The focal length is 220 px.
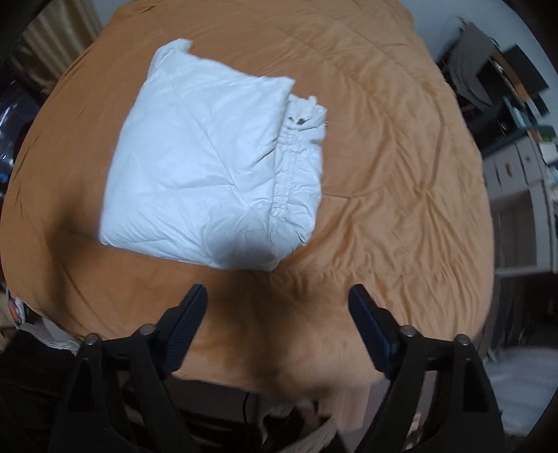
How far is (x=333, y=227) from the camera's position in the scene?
33.6 cm

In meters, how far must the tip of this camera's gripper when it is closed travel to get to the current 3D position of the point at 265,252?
0.100

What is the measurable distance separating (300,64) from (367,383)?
672 millimetres

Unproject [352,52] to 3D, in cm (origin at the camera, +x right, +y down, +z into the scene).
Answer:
(21.9, -51.3, 43.4)

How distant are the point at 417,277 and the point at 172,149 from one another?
0.454 metres

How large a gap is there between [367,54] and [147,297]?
80.6cm

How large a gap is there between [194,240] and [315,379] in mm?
264

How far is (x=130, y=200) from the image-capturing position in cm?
21.4

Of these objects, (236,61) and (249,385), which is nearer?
(249,385)

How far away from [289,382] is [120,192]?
0.355m

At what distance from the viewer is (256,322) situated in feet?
0.906

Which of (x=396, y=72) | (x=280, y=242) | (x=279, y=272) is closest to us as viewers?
(x=280, y=242)

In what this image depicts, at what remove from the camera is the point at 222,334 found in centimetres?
26.7

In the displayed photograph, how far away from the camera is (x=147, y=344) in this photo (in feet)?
0.200

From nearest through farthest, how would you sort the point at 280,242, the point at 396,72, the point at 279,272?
the point at 280,242 < the point at 279,272 < the point at 396,72

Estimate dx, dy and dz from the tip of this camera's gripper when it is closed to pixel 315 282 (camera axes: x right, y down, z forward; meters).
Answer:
(0.058, 0.045, 0.183)

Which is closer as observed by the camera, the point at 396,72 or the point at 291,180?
the point at 291,180

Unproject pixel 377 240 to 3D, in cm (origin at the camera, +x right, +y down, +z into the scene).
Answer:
(17.4, 2.2, 34.2)

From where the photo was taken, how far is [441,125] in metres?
0.410

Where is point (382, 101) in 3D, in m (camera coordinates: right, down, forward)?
(0.249, -0.299, 0.395)

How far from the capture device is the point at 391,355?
6.3cm

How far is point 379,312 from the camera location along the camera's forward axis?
0.084 metres

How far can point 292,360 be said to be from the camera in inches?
10.34

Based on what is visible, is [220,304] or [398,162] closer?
[220,304]

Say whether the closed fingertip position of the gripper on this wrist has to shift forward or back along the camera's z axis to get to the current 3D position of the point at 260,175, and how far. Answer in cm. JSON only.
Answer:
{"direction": "forward", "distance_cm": 11.0}

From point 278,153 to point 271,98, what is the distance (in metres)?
0.076

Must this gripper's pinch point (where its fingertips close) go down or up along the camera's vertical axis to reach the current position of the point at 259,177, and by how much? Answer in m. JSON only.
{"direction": "up", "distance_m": 0.094}
